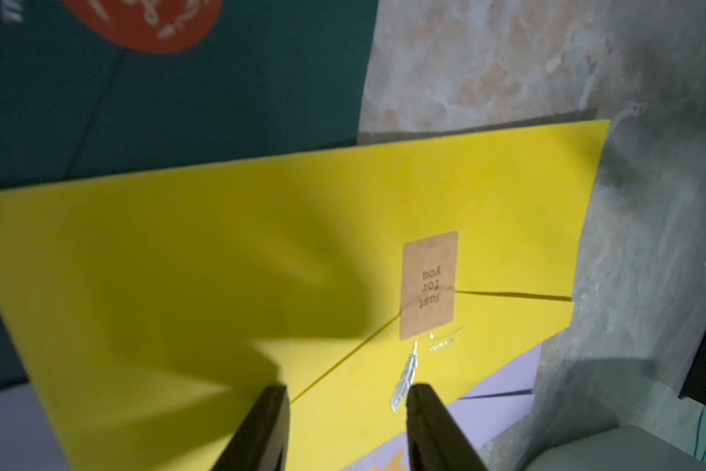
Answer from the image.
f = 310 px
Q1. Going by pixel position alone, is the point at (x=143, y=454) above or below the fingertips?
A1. Below.

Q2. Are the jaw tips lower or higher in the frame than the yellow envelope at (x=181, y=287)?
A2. Lower.

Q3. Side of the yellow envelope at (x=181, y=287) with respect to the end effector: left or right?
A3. Left.

